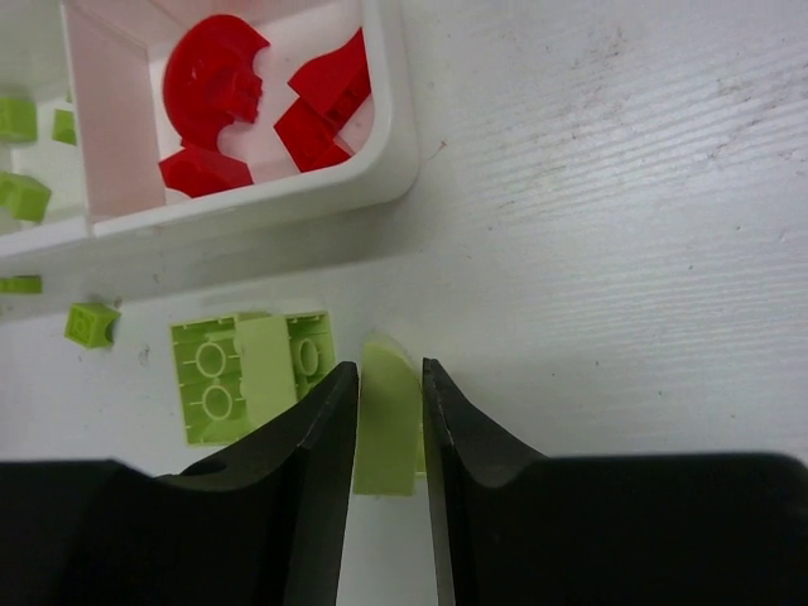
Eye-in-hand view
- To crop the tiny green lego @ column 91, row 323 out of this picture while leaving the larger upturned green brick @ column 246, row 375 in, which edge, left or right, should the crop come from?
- left
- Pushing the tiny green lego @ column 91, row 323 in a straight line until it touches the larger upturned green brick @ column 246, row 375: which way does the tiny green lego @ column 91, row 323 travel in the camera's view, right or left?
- right
